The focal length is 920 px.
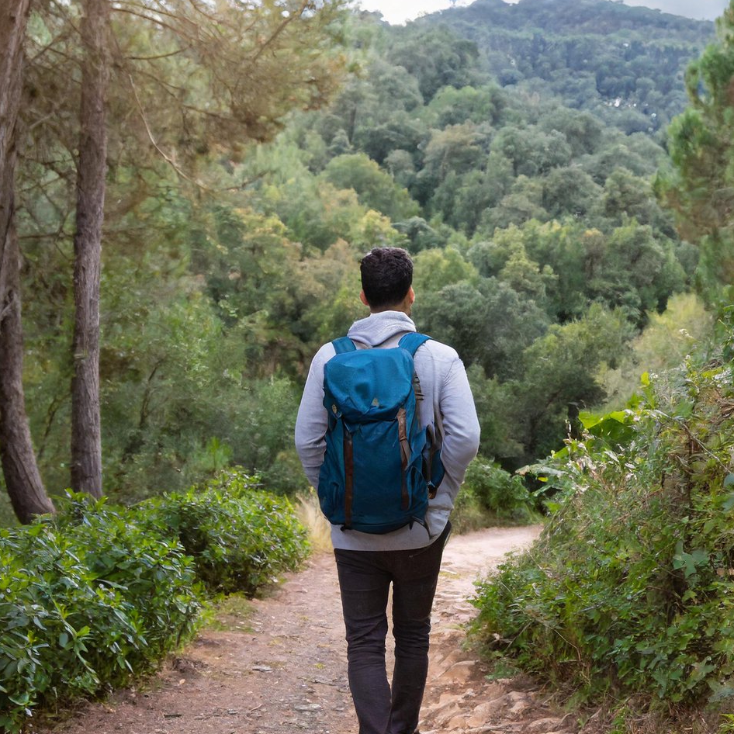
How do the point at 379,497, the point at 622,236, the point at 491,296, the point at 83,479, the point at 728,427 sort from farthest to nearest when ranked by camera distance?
the point at 622,236 > the point at 491,296 > the point at 83,479 > the point at 728,427 > the point at 379,497

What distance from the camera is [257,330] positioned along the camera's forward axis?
30604 millimetres

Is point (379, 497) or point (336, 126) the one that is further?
point (336, 126)

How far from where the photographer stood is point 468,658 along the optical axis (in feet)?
15.4

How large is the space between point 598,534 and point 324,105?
25.3ft

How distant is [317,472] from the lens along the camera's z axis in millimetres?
3008

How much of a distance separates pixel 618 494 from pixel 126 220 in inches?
374

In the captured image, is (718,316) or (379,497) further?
(718,316)

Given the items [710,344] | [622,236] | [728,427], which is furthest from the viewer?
[622,236]

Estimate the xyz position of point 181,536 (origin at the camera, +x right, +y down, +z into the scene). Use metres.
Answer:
(-1.36, 1.24, 6.79)

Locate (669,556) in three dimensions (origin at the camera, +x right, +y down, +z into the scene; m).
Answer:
(1.08, 0.68, 3.29)

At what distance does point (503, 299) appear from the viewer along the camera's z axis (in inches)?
1272

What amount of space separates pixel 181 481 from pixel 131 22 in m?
8.93

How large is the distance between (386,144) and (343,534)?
57.5m

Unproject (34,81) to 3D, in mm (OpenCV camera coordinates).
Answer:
(-3350, -2881, 9296)

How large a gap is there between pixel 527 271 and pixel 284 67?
102 ft

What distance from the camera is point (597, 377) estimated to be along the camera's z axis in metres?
29.5

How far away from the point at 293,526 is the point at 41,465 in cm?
757

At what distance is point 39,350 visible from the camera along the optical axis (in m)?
13.7

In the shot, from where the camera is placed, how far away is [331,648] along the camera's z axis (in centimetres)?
583

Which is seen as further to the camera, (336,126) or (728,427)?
(336,126)

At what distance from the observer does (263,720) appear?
168 inches

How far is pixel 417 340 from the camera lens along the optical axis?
3.00 m
